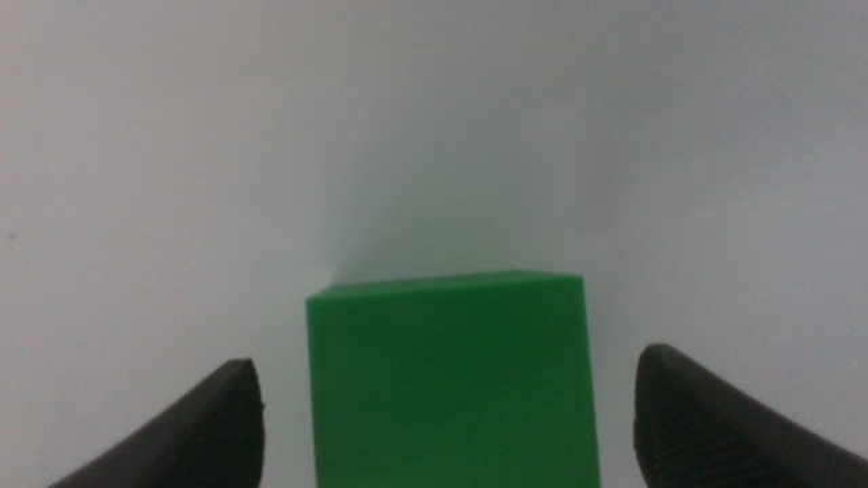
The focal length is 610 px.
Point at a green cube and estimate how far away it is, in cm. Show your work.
Position in the image: (450, 361)
Endpoints: (313, 393), (590, 377)
Apparent size = sqrt((590 - 313)^2 + (393 - 377)^2) = 277 px
Real size ≈ 5.5 cm
Distance from the camera = focal length * real size / apparent size = 610 * 5.5 / 277 = 12.1 cm
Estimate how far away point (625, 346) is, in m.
0.17
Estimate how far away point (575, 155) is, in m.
0.17
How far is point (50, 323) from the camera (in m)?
0.16
